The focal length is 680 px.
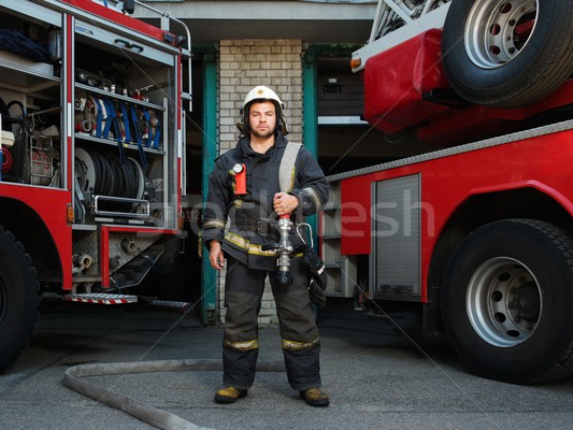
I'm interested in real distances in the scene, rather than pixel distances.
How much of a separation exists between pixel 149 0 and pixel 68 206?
3465 millimetres

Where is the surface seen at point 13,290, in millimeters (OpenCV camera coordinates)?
(-1742, 484, 4304)

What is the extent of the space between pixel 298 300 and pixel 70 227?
76.1 inches

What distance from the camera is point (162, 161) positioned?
5787 millimetres

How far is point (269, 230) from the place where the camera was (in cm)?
366

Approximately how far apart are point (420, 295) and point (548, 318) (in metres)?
1.14

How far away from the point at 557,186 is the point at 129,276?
3.26 metres

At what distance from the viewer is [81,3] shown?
5.00 metres

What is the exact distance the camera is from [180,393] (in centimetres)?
376

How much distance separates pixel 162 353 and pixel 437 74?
118 inches

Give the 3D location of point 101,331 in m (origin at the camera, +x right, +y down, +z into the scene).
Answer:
(-1.92, 1.21, 6.99)

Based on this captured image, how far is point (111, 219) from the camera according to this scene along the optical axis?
5.22m

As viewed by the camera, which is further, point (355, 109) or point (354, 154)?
point (354, 154)

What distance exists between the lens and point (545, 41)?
12.4 ft

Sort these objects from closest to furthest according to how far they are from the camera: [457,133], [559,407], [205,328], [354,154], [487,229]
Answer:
[559,407], [487,229], [457,133], [205,328], [354,154]

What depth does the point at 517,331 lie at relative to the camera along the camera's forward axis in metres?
4.12

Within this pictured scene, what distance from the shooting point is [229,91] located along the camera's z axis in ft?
25.0

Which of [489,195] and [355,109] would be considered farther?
[355,109]

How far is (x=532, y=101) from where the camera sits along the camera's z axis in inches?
159

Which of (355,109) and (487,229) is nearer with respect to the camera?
(487,229)

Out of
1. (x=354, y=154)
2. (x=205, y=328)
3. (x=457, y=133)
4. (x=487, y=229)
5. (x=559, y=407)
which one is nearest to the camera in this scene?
(x=559, y=407)

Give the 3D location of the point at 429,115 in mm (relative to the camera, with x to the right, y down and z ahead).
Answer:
(1056, -735, 4991)

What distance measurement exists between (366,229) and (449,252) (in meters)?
0.80
